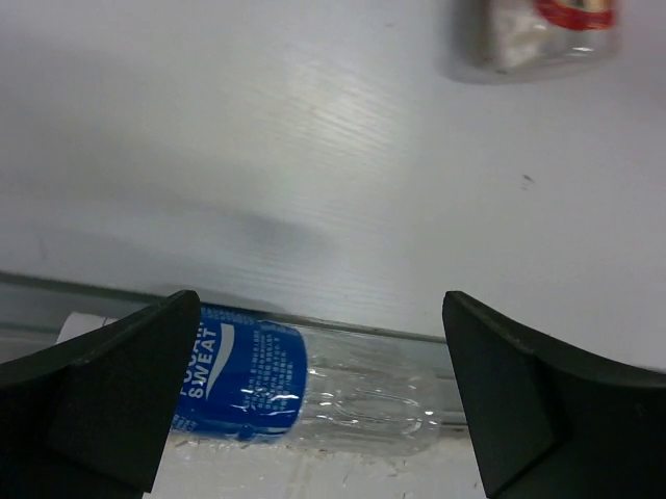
Is the surface at [152, 195] nearer than 90 millimeters to the camera or not?
[A] Yes
[B] No
B

Who's farther from the camera here, the surface at [367, 359] or the surface at [378, 43]?
[A] the surface at [367, 359]
[B] the surface at [378, 43]
A

From the camera, how far is the surface at [240, 387]?
[A] 182 millimeters
[B] 649 millimeters
[C] 344 millimeters
A

The surface at [413, 215] is how far from the camera?
[A] 436 millimeters
[B] 236 millimeters
B

Tell me the distance from the camera to the surface at [266, 393].
[A] 95 millimeters
[B] 187 millimeters
[C] 263 millimeters
[D] 133 millimeters
B

